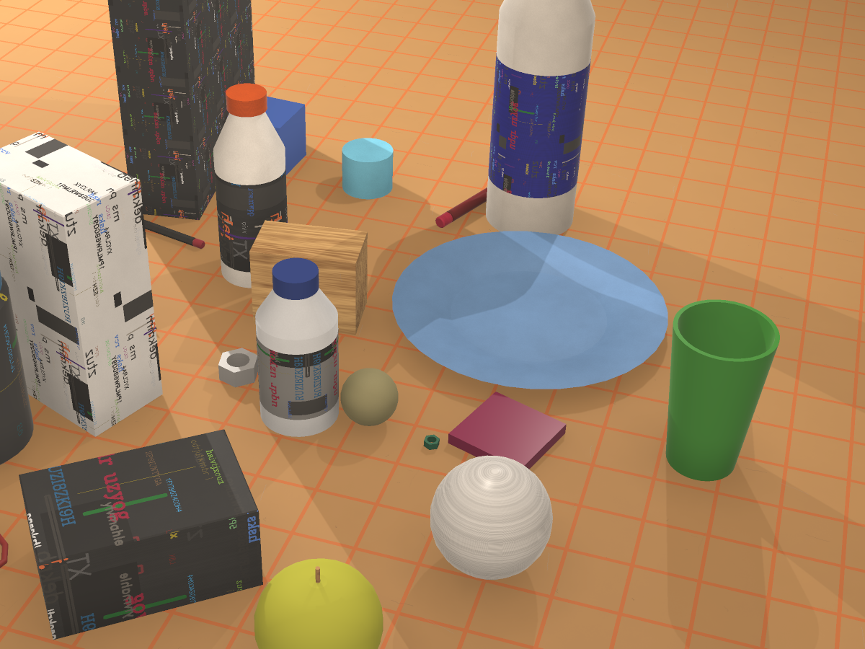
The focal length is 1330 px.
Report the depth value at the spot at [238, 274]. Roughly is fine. 105 cm from the camera.
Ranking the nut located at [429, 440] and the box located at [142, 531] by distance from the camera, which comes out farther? The nut is the farther one.
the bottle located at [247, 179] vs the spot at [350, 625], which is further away The bottle located at [247, 179] is more distant.
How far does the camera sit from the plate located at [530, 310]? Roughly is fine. 103 cm from the camera.
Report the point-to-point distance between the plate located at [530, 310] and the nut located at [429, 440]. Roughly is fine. Looks like 17 cm.
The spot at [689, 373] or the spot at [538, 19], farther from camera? Probably the spot at [538, 19].
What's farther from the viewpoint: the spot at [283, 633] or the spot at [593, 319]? The spot at [593, 319].
